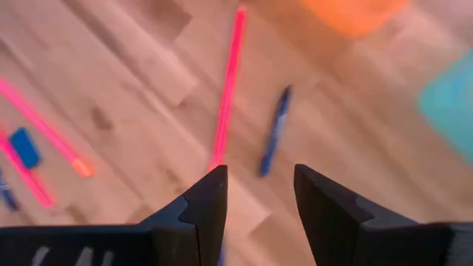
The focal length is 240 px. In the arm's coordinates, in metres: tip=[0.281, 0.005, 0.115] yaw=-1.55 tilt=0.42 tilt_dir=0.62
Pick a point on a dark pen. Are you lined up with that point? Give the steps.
Dark pen: at (283, 103)
Spot straight below the gripper: (283, 150)
Offset right in the image ≈ 0.000 m
Offset up in the image ≈ 0.046 m
Image right, in the arm's axes = (cos(yaw), sin(yaw)) = (cos(-1.55), sin(-1.55)) = (0.021, -1.000)
Image up, in the arm's axes = (-sin(yaw), cos(yaw)) = (1.000, 0.021)
Move = offset right × image right + offset up × image up = 0.000 × (0.021, -1.000) + 0.046 × (1.000, 0.021) = (0.046, 0.001) m
Target = tip + move = (0.281, 0.005) + (0.046, 0.001) = (0.327, 0.006) m
Length of the move = √(0.046² + 0.001²) = 0.046 m
Lined up (within 0.02 m)? 0.046 ≥ 0.02, so no
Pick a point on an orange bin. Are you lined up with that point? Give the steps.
Orange bin: at (355, 17)
Spot straight below the gripper: (283, 150)
Offset right in the image ≈ 0.065 m
Offset up in the image ≈ 0.124 m
Image right, in the arm's axes = (cos(yaw), sin(yaw)) = (cos(-1.55), sin(-1.55)) = (0.021, -1.000)
Image up, in the arm's axes = (-sin(yaw), cos(yaw)) = (1.000, 0.021)
Move = offset right × image right + offset up × image up = 0.065 × (0.021, -1.000) + 0.124 × (1.000, 0.021) = (0.125, -0.062) m
Target = tip + move = (0.281, 0.005) + (0.125, -0.062) = (0.406, -0.057) m
Length of the move = √(0.125² + (-0.062)²) = 0.140 m
Lined up (within 0.02 m)? 0.140 ≥ 0.02, so no
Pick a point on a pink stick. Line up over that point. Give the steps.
Pink stick: at (240, 19)
Spot straight below the gripper: (283, 150)
Offset right in the image ≈ -0.042 m
Offset up in the image ≈ 0.129 m
Image right, in the arm's axes = (cos(yaw), sin(yaw)) = (cos(-1.55), sin(-1.55)) = (0.021, -1.000)
Image up, in the arm's axes = (-sin(yaw), cos(yaw)) = (1.000, 0.021)
Move = offset right × image right + offset up × image up = -0.042 × (0.021, -1.000) + 0.129 × (1.000, 0.021) = (0.128, 0.045) m
Target = tip + move = (0.281, 0.005) + (0.128, 0.045) = (0.409, 0.050) m
Length of the move = √(0.128² + 0.045²) = 0.136 m
Lined up already (within 0.02 m)? 0.136 ≥ 0.02, so no
